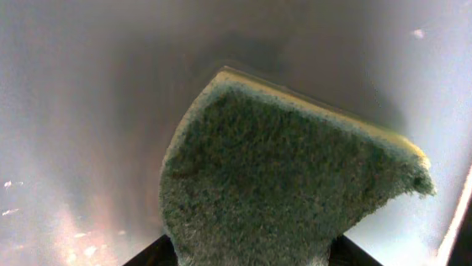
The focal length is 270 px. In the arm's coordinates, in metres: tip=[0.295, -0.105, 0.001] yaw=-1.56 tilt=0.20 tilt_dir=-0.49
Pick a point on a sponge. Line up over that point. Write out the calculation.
Sponge: pixel (277, 185)
Where the gripper would land: (251, 248)
Offset right in the picture ≈ 0.006 m
Offset up in the picture ≈ 0.027 m
Picture right, in the arm's axes = (cos(yaw), sin(yaw)) = (cos(-1.56), sin(-1.56)) = (0.011, -1.000)
Picture up, in the arm's axes = (-sin(yaw), cos(yaw)) = (1.000, 0.011)
Move = offset right × picture right + offset up × picture up = 0.006 × (0.011, -1.000) + 0.027 × (1.000, 0.011) = (0.027, -0.006) m
New position = tip + move = (0.295, -0.105) + (0.027, -0.006) = (0.322, -0.111) m
Distance to move = √(0.027² + (-0.006)²) = 0.028 m
Lined up to begin with (within 0.02 m)? 0.028 ≥ 0.02, so no
